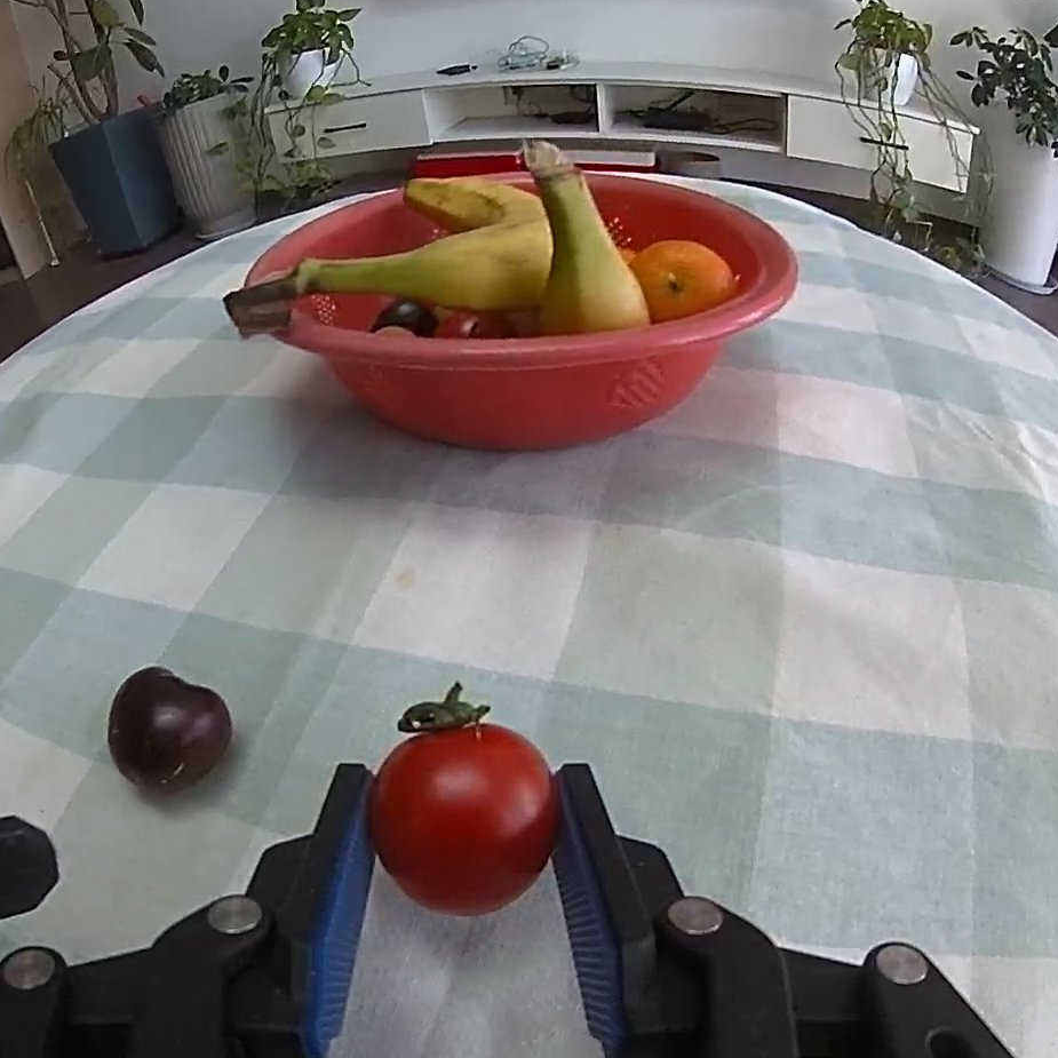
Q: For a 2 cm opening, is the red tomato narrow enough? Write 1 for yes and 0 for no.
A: 0
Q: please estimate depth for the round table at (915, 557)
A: 17.3 cm
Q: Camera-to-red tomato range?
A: 10.2 cm
